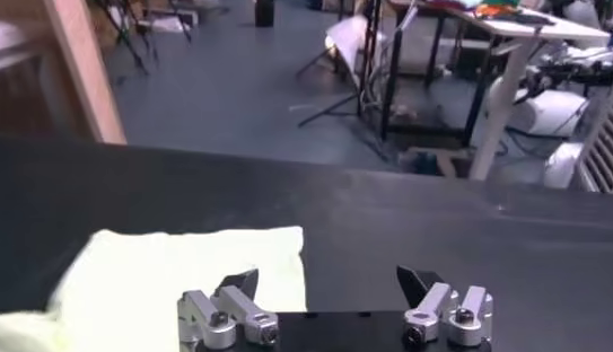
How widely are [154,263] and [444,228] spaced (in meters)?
0.246

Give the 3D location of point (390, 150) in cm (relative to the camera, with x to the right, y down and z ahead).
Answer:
(47.3, -14.3, 210.6)

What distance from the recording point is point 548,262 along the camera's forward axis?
0.299m

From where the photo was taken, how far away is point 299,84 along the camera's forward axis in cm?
303.9

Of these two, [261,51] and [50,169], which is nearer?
[50,169]

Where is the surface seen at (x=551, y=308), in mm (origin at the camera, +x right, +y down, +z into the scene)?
(177, 95, 260)

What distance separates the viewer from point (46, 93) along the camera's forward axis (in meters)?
1.015

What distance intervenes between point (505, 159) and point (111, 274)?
2207mm

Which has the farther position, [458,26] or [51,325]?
[458,26]

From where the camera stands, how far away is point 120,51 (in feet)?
11.605

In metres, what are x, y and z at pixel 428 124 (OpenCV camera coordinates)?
(0.807, -0.339, 2.457)

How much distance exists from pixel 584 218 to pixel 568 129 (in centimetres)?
237.6

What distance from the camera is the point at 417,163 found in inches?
75.63

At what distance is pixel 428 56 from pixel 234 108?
1.880m

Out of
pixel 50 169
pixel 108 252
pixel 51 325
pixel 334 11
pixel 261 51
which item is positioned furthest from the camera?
pixel 334 11

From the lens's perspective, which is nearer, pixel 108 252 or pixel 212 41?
pixel 108 252

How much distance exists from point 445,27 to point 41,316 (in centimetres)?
386.2

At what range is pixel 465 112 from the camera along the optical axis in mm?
2669

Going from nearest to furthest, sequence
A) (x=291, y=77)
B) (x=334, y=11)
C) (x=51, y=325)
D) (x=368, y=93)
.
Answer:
(x=51, y=325)
(x=368, y=93)
(x=291, y=77)
(x=334, y=11)

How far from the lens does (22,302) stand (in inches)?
9.88

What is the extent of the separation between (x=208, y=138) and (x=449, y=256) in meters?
2.037

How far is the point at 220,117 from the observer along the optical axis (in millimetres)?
2441

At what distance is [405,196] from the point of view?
0.368m
